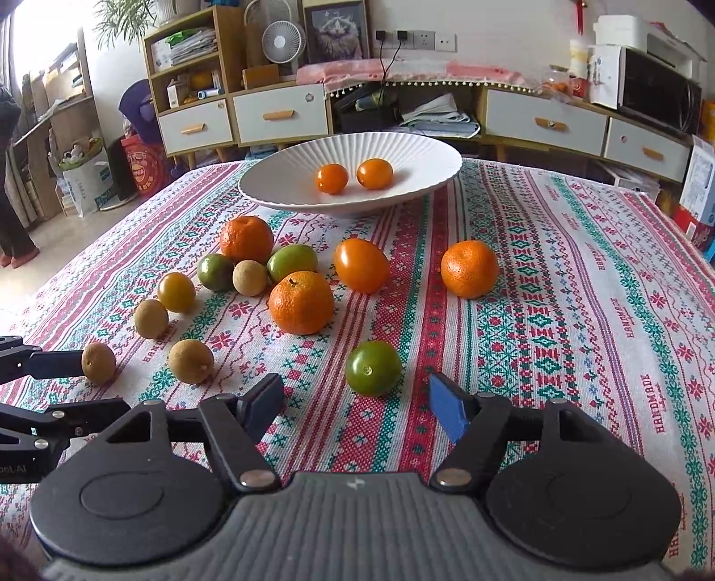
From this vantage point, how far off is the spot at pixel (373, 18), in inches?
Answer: approximately 37.3 inches
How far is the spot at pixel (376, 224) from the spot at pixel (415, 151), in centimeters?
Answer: approximately 11.9 centimeters
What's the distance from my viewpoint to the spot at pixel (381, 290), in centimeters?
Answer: approximately 21.5 centimeters
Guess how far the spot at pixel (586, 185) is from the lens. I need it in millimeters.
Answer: approximately 338 millimeters
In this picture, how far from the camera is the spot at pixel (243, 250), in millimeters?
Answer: approximately 228 millimeters
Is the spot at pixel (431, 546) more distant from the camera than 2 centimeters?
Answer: yes
